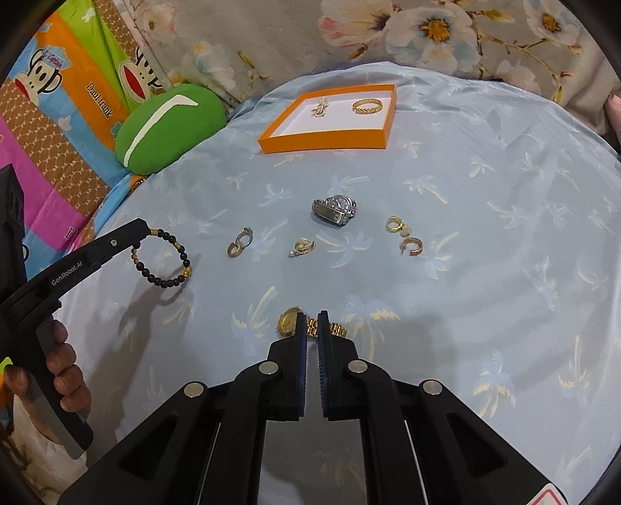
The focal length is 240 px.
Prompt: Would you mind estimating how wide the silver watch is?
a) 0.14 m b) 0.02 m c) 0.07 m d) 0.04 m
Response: d)

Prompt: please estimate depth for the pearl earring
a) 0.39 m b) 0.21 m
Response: b)

